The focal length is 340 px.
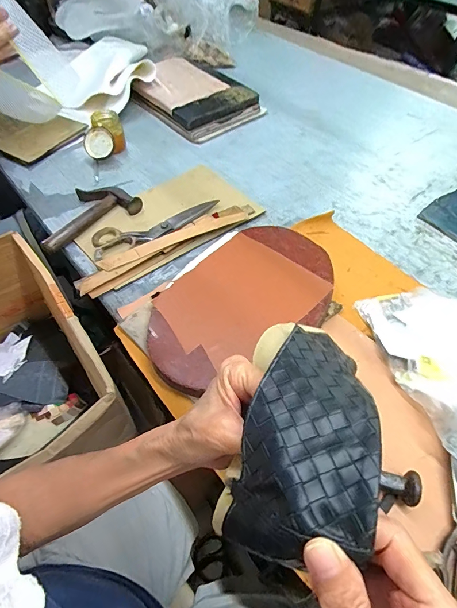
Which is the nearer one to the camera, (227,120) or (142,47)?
(227,120)

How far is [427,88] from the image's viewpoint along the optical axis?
64.96 inches

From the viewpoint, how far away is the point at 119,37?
3.471 ft

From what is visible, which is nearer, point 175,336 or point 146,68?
point 175,336

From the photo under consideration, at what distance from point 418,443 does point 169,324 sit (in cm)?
32.5

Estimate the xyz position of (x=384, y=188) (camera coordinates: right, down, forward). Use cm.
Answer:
(29.6, -21.7, 68.8)

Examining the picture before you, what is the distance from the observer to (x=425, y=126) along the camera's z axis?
842 millimetres

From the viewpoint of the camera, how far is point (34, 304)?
0.665 m

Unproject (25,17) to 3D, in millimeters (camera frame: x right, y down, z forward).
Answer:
(-403, -560, 711)

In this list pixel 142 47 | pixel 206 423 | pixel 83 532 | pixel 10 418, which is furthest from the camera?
pixel 142 47

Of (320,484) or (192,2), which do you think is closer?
(320,484)

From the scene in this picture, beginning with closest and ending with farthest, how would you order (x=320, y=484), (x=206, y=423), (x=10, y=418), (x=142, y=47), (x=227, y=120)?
1. (x=320, y=484)
2. (x=206, y=423)
3. (x=10, y=418)
4. (x=227, y=120)
5. (x=142, y=47)

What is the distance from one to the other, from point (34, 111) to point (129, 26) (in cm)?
48.6

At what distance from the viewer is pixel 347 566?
140mm

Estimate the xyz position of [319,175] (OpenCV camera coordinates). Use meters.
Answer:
(0.179, -0.250, 0.712)

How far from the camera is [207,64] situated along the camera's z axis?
103.5 cm

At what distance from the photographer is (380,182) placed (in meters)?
0.697

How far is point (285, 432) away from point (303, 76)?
107.7 cm

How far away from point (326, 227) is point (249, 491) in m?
0.502

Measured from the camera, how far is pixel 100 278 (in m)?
0.509

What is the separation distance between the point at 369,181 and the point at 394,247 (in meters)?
0.182

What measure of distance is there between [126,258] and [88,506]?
354mm

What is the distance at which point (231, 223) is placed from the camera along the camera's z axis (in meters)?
0.591
